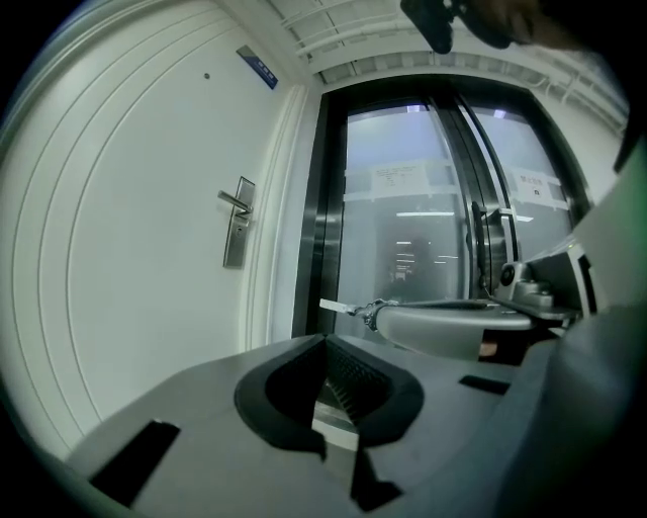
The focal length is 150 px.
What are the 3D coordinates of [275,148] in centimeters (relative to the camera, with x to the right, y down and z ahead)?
(-20.8, -47.9, 55.5)

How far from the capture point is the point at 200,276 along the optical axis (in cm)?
36.9

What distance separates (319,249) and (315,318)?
36.4 centimetres

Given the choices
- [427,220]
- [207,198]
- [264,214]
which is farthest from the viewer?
[427,220]

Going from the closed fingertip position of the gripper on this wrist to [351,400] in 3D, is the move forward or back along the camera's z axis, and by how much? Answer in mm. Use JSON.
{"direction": "back", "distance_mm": 36}

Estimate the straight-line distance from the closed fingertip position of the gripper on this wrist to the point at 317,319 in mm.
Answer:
727

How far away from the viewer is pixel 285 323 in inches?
26.56

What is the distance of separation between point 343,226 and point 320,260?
0.720 feet

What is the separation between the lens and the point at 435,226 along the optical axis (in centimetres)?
61.0

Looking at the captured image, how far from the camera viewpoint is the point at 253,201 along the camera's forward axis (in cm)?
51.6

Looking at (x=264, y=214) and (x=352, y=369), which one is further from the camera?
(x=264, y=214)

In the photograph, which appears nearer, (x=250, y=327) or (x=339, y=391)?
(x=339, y=391)

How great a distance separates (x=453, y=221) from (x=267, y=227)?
2.688ft

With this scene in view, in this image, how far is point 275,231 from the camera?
0.575 meters

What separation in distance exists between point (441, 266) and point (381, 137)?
32.85 inches

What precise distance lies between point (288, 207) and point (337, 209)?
28.8 centimetres

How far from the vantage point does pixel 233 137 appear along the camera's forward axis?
40.2 centimetres

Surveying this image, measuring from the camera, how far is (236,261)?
18.51 inches

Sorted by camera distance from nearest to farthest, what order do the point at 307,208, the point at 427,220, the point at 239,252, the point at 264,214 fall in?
the point at 239,252
the point at 264,214
the point at 427,220
the point at 307,208

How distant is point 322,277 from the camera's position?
81.0 cm

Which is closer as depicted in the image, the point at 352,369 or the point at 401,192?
the point at 352,369

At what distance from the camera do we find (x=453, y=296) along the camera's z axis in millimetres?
543

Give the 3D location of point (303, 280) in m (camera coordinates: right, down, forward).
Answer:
(-0.098, 0.104, 0.727)

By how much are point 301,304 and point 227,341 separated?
1.193 ft

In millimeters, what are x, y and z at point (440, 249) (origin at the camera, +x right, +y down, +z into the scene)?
(526, -45, 592)

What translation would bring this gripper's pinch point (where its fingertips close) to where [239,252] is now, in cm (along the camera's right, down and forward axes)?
(-29.6, -7.7, 36.8)

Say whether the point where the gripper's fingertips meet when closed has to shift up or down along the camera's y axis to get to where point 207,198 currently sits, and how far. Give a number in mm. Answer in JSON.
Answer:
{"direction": "up", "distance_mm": 234}
